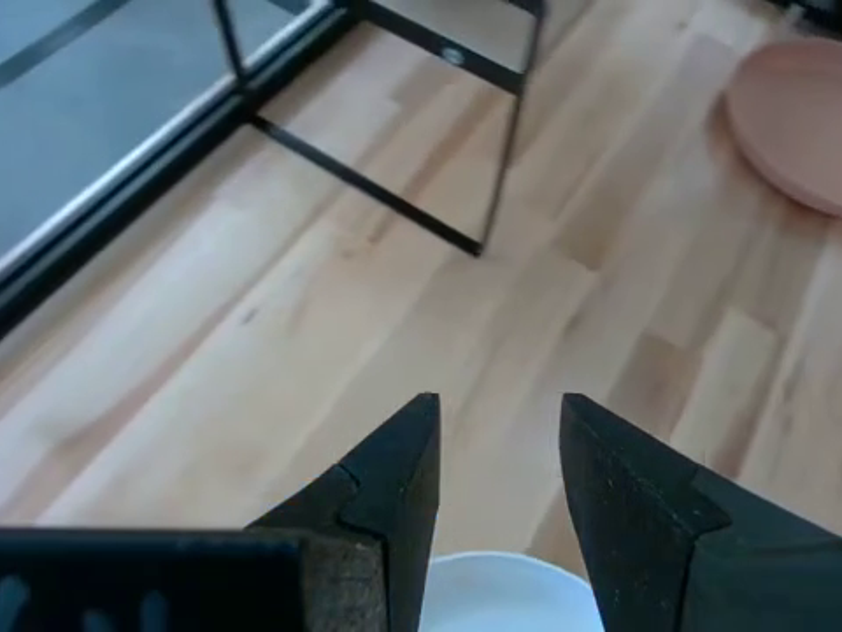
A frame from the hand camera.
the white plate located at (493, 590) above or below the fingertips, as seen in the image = below
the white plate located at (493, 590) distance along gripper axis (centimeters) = 12.9
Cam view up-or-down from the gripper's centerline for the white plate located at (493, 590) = down
